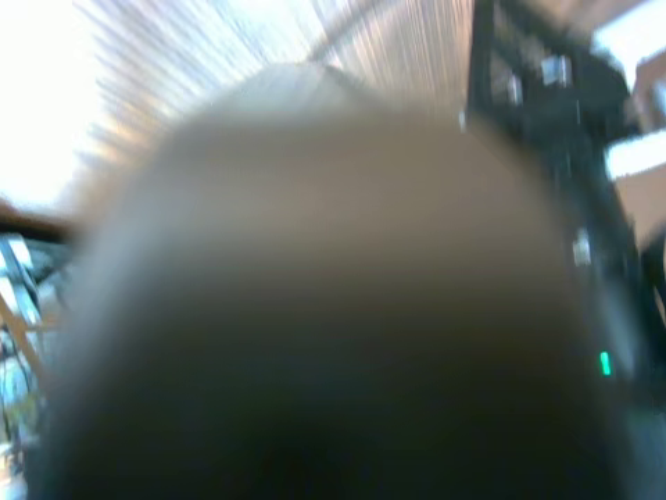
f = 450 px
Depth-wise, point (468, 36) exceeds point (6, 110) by 0.127 meters.
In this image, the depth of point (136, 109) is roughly 0.277 meters.
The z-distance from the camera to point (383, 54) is 0.337 meters.
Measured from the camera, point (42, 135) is 0.260 meters away.
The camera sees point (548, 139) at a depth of 0.216 meters.
